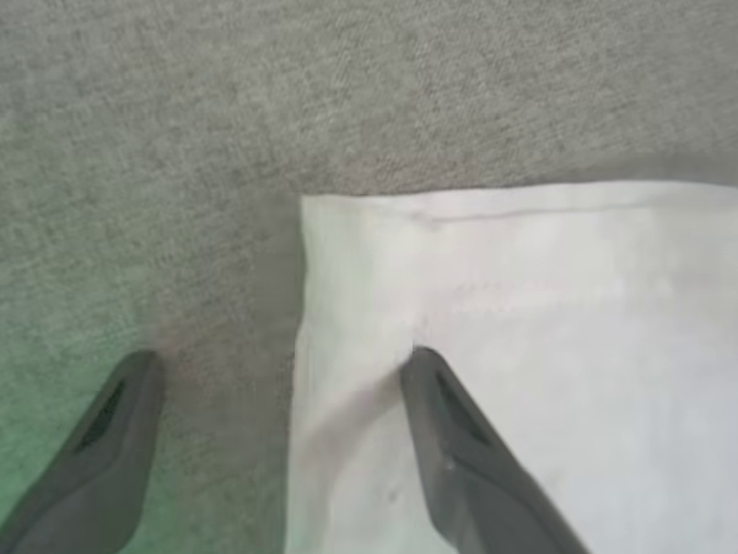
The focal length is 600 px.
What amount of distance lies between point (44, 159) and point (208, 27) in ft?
0.137

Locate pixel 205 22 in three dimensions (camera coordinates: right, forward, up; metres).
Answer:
(-0.033, 0.117, 0.052)

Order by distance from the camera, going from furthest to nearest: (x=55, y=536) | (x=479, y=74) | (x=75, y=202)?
(x=479, y=74)
(x=75, y=202)
(x=55, y=536)

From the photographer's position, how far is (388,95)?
128 millimetres

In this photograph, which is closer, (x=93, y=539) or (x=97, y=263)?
(x=93, y=539)

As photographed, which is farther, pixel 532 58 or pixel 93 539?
pixel 532 58

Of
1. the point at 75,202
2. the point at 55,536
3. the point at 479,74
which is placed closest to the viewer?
the point at 55,536

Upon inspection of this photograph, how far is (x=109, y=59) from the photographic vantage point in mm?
110

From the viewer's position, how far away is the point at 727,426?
124 millimetres

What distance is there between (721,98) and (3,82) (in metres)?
0.162

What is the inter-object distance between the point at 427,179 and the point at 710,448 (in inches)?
3.03

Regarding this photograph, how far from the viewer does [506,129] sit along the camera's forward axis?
0.444ft

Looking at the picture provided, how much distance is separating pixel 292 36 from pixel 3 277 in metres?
0.075

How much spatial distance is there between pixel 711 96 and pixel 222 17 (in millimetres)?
118

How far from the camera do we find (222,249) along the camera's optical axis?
4.56 inches

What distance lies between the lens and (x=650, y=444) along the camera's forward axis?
0.126 meters

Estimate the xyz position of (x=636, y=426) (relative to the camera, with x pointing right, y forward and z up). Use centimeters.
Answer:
(5.2, 12.4, -2.9)

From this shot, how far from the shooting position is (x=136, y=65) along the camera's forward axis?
4.41 inches

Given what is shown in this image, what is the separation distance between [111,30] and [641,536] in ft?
0.485

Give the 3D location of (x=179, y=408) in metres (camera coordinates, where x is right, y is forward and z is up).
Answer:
(-0.037, 0.113, -0.026)

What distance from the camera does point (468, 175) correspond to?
0.433 feet

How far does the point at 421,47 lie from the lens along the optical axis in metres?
0.130
